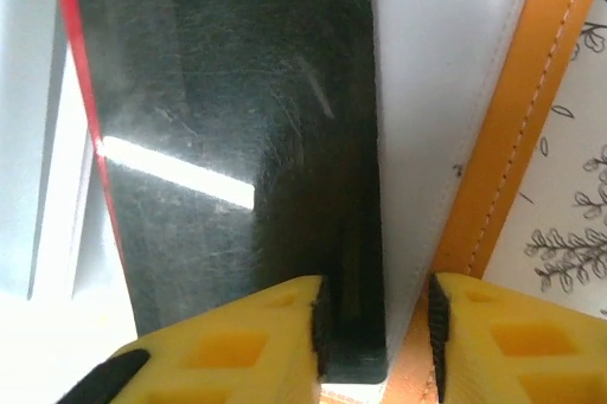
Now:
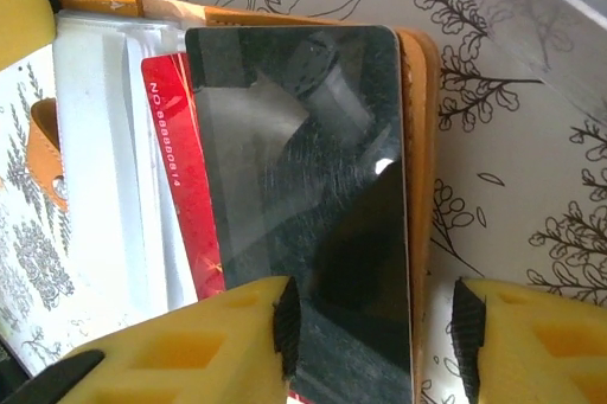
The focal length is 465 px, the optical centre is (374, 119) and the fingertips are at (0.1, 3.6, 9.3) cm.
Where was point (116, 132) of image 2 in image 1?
[16, 19]
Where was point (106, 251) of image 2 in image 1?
out of view
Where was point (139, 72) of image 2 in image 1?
out of view
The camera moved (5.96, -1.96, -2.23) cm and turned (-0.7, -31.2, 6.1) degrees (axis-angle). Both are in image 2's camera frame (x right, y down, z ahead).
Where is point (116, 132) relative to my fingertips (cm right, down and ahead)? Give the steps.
Same point in image 1: (16, 19)
Lens distortion: small
With the camera's turn undone = (16, 19) rotated by (0.7, 31.2, -6.1) degrees = (315, 53)
Parallax in x = 315 − 116 = 199 px
Pixels from centre = 315 − 374 = -59 px
Depth = (focal length × move right − pixels from centre × move ahead) ÷ parallax = (465 × 5.96 − (-59) × (-2.23)) ÷ 199 = (2771.4 − 131.57) ÷ 199 = 2639.83 ÷ 199 = 13.3 cm
Right of the camera = (x − centre x) × depth ÷ focal length = (116 − 374) × 13.3 ÷ 465 = -7.4 cm
Down from the camera = (y − centre y) × depth ÷ focal length = (132 − 119) × 13.3 ÷ 465 = 0.4 cm
From the fingertips = (right, down, depth) − fingertips = (-7.4, 0.4, 13.3) − (0.1, 3.6, 9.3) = (-7.5, -3.2, 4.0) cm
Would closing now pinch that exact spot? no
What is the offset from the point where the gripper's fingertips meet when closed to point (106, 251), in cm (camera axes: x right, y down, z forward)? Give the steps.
Same point in image 1: out of view, so can't triangulate
Estimated depth ≈ 15.3 cm
Right of the camera ≈ -9.0 cm
Down from the camera ≈ 4.4 cm
From the fingertips = (right, down, depth) − fingertips = (-9.0, 4.4, 15.3) − (0.1, 3.6, 9.3) = (-9.1, 0.8, 6.0) cm
Would closing now pinch that exact spot? no
